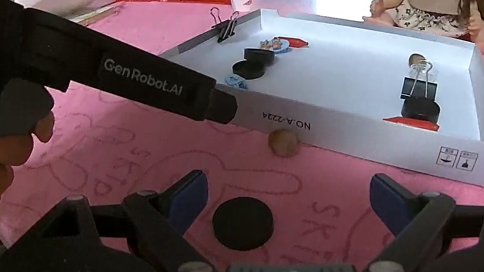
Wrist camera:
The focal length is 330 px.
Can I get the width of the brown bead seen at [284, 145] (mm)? My estimate is 22 mm.
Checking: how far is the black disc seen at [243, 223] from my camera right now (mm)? About 168 mm from the camera.
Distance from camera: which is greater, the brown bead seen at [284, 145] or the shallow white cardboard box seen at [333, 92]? The shallow white cardboard box is further.
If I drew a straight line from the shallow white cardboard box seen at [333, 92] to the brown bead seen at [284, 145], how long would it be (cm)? Best guess: 10.3 cm.
